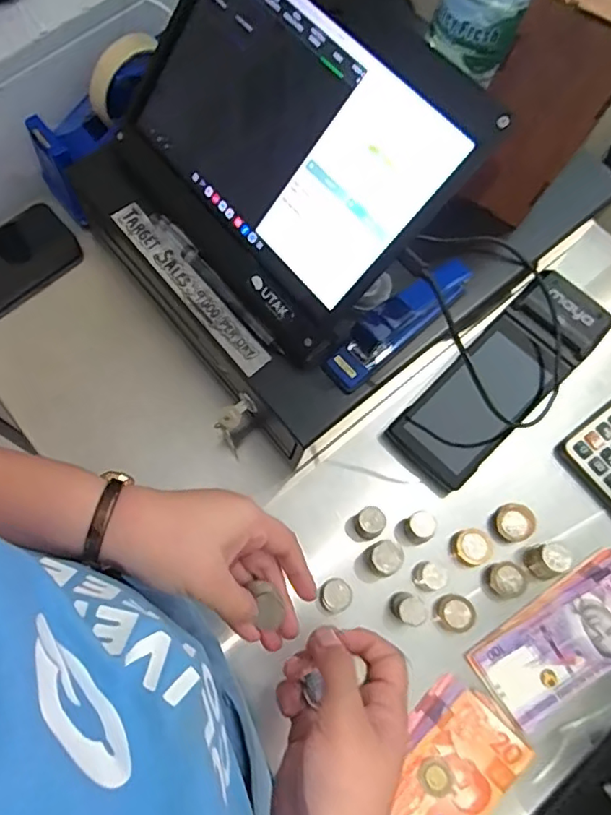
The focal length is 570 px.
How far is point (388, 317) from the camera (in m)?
0.423
